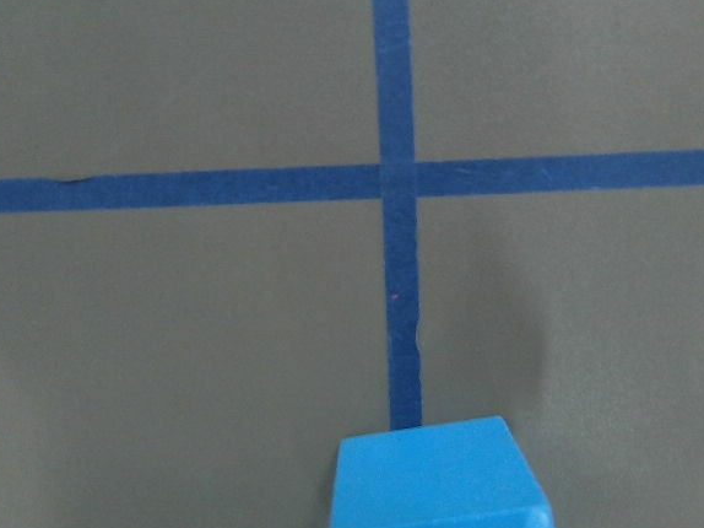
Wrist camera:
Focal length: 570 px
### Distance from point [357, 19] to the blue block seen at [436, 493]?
12.6 centimeters

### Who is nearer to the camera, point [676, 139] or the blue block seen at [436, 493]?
the blue block seen at [436, 493]

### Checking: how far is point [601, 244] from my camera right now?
16.4 centimeters

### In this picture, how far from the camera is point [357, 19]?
15.7 centimeters

